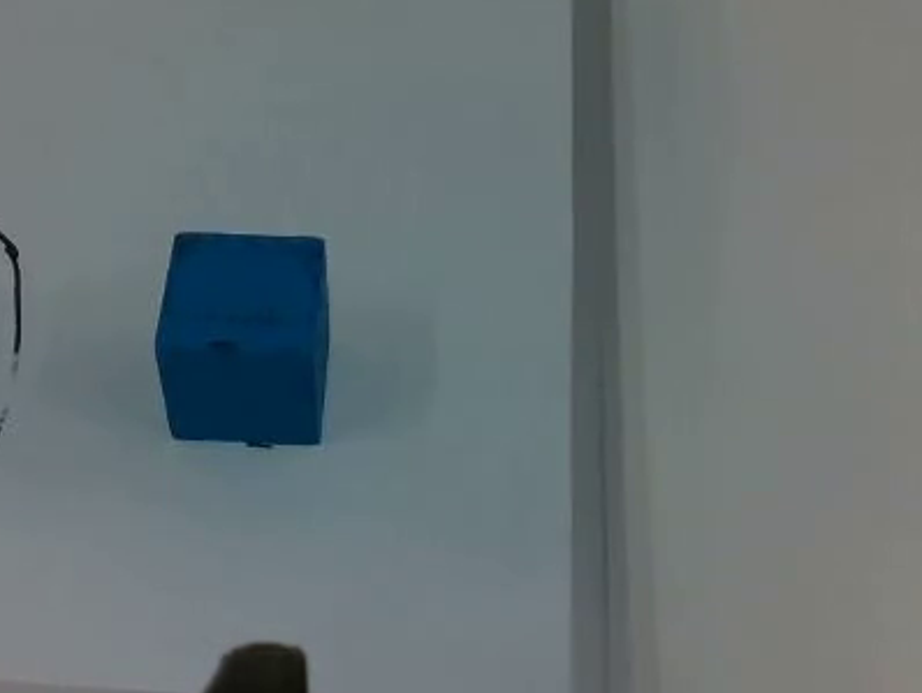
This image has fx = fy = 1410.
Exceeds 27 mm in width: the blue cube at x=244, y=314? yes
Compute the depth of the blue cube at x=244, y=314 in camera coordinates. Measure in mm. Leave out the unit. 432
